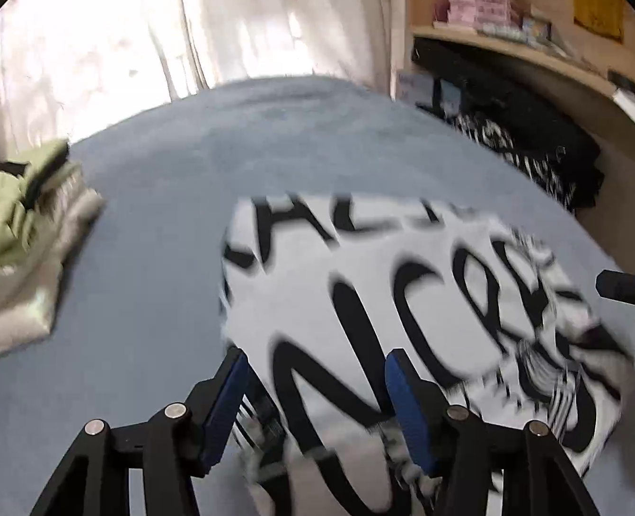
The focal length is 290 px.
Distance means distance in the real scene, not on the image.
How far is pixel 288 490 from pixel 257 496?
19 millimetres

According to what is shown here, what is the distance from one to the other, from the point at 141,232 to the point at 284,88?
693 millimetres

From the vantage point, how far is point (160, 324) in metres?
0.25

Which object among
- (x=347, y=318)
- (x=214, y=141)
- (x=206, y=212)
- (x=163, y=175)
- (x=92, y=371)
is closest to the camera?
(x=347, y=318)

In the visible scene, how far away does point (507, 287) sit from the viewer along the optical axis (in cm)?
19.6

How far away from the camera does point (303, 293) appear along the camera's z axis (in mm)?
186

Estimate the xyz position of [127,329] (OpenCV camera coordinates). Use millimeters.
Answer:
(-190, 67, 241)

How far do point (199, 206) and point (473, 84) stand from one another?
35.76 inches

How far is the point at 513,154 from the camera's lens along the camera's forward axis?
2.183ft

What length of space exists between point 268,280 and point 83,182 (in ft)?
1.29

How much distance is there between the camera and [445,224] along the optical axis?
0.779 ft

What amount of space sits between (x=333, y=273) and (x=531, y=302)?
0.540 feet

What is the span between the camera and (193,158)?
1.627 ft

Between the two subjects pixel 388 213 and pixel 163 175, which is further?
pixel 163 175

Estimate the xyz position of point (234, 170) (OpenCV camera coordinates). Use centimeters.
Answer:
(-13.3, -14.4, 44.9)

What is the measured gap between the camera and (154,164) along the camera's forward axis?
0.50 metres

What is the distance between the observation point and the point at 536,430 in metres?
0.05

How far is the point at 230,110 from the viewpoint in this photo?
70.0cm

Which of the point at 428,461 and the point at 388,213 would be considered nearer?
the point at 428,461

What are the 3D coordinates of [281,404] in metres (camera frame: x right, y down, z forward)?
(-0.021, 0.085, 0.153)

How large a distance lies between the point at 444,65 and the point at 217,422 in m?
1.14

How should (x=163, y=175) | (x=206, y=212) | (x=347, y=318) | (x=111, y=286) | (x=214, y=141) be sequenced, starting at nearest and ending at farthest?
(x=347, y=318) < (x=111, y=286) < (x=206, y=212) < (x=163, y=175) < (x=214, y=141)
